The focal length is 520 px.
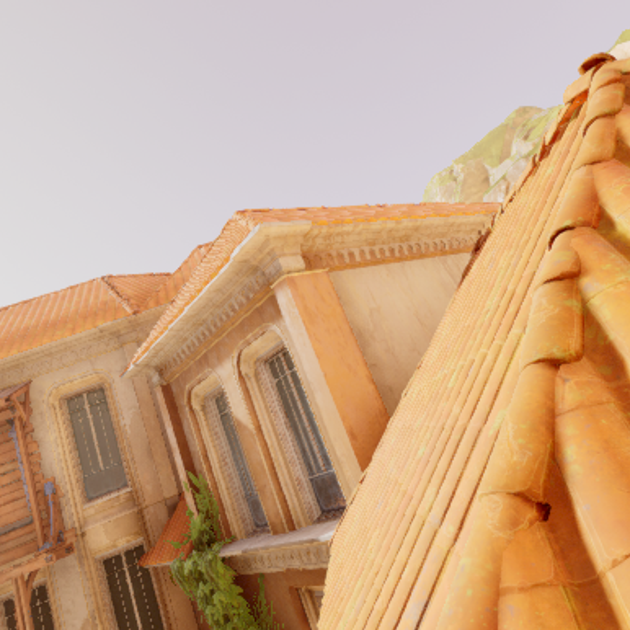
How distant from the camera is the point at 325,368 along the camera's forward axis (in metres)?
7.07

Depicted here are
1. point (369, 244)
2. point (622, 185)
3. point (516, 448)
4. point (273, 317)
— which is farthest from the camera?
point (369, 244)

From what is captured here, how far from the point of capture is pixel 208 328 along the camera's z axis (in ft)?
30.6

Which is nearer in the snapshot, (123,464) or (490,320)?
(490,320)

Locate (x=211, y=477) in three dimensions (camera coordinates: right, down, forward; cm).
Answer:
(-203, 309, 1039)

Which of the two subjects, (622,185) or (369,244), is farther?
(369,244)

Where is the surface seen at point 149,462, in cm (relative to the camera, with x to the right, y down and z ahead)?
(-402, 351, 1284)

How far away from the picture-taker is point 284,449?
8.73 meters

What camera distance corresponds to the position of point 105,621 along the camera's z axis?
12088 mm

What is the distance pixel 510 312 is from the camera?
2320 millimetres

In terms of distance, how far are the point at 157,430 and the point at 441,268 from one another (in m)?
7.88

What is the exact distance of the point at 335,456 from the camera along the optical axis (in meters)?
7.36

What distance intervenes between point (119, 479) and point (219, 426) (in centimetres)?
423

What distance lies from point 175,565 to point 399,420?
710 centimetres

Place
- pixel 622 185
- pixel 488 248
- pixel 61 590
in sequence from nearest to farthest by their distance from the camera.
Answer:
1. pixel 622 185
2. pixel 488 248
3. pixel 61 590

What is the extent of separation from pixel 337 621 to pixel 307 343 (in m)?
4.27

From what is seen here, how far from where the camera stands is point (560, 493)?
50.0 inches

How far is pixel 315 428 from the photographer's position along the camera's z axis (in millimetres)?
8332

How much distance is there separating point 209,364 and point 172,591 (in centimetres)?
593

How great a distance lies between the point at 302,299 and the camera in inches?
288

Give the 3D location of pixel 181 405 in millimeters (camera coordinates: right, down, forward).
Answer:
(-2759, 1825, 10883)

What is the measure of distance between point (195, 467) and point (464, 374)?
907 cm

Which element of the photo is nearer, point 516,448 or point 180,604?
point 516,448
